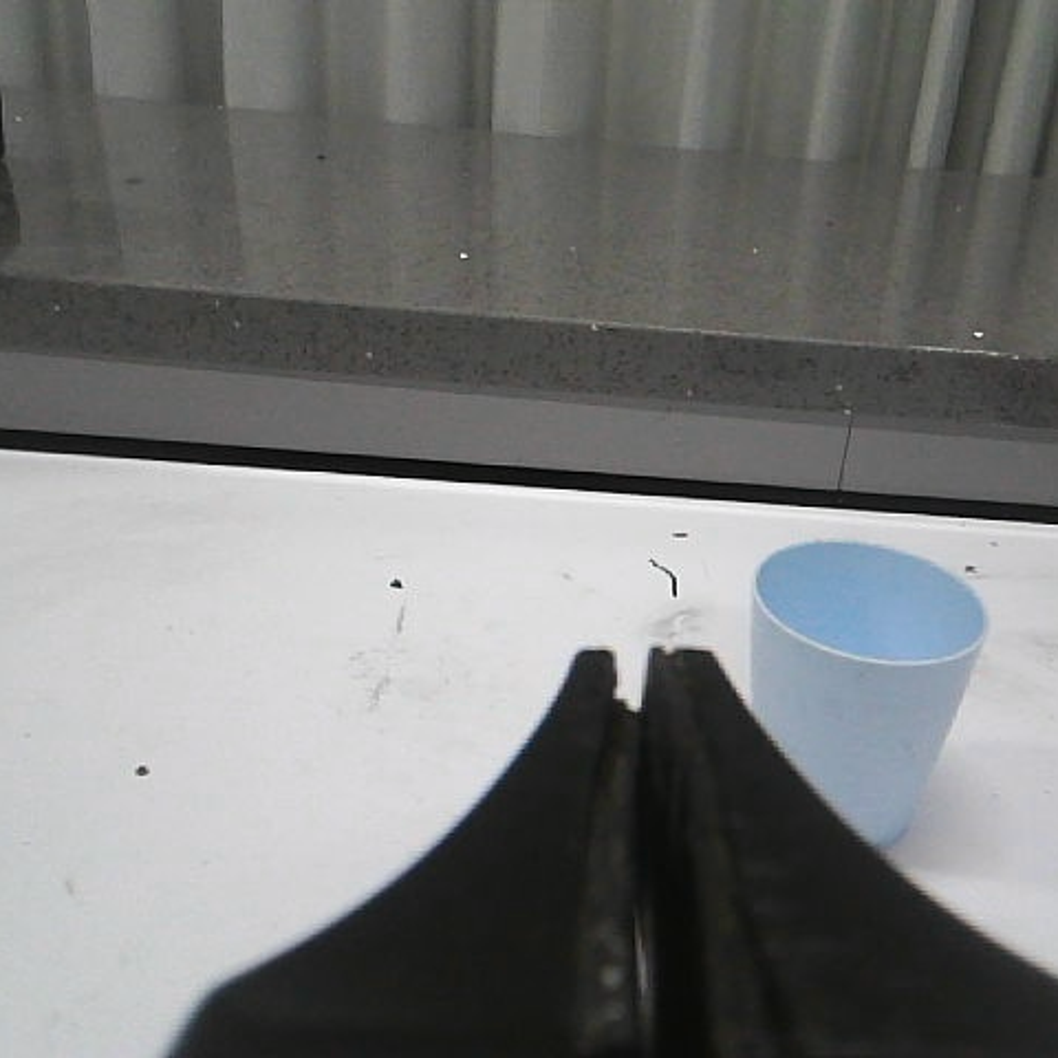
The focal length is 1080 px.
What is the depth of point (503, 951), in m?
0.064
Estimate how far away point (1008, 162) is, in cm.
111.2
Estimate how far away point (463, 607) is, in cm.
47.9
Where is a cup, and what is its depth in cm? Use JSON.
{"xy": [867, 682], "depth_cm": 32.0}
